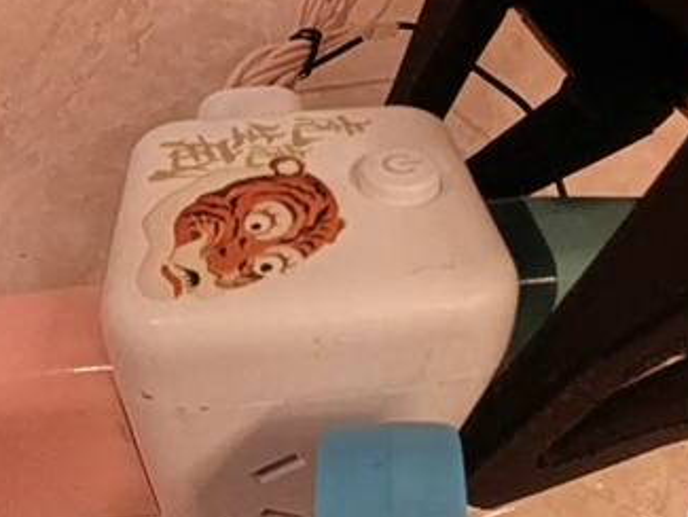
Input: Is the surface at (58,170) set back farther from the camera than the surface at (26,452)? Yes or no?
Output: Yes.
Input: How far is the surface at (483,371) from the surface at (58,170) (centimeters)?
Output: 31.6 cm.
Input: For the surface at (464,340) and the surface at (155,102), which is farther from the camera?
Output: The surface at (155,102).
Input: How far do you reckon the surface at (26,452) is from the surface at (191,437) (centimeters)?
Output: 3.1 cm.
Input: Range to the surface at (483,371) (centimeters)?
Output: 10.0 cm.
Input: does the surface at (369,268) sit further than 20 cm away from the lens
Yes or no?
Output: No.
Input: Distance of the surface at (191,437) from the lens (centimeters)?
Output: 10.0 cm.
